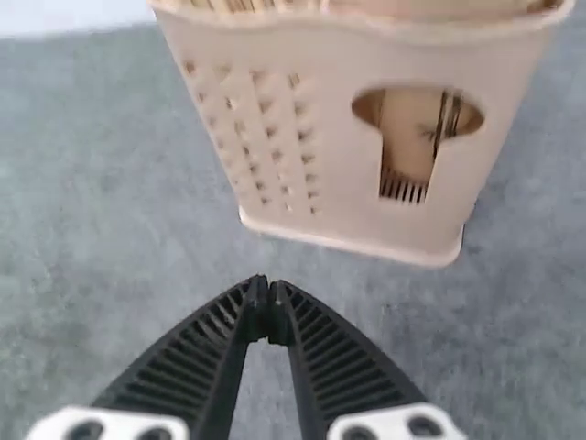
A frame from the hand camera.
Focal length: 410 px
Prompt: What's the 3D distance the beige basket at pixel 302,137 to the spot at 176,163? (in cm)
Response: Straight line: 16.3 cm.

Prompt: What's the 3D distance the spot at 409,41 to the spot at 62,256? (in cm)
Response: Straight line: 26.3 cm.

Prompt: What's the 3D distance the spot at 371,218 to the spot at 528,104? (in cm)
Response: Straight line: 15.2 cm.

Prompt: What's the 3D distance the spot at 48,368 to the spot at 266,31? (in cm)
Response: Straight line: 22.9 cm.

